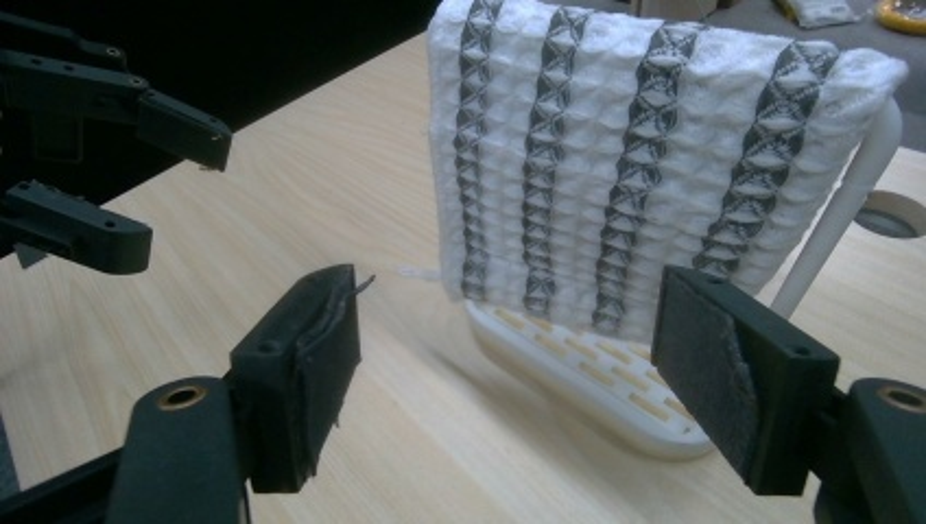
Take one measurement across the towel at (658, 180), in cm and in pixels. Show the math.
Physical size ≈ 13.8 cm
Opposite edges: (431, 148), (822, 204)
Apparent size = sqrt((822 - 431)^2 + (204 - 148)^2) = 395 px
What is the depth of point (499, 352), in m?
0.293
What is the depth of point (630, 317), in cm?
21.1
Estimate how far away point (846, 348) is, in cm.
26.7
